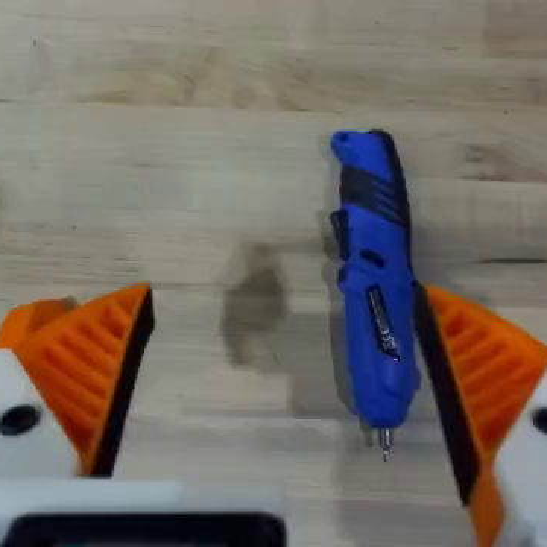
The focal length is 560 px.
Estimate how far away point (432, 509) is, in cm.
41.3
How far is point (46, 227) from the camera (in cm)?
41.8
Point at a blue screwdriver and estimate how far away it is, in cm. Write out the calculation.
Position in the image: (371, 219)
Opposite edges: (364, 132), (386, 460)
Size in the image = sqrt((386 - 364)**2 + (460 - 132)**2) = 329 px
Real size ~ 23.5 cm
Depth = focal length * real size / size in the image = 560 * 23.5 / 329 = 40.0 cm
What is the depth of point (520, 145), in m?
0.418
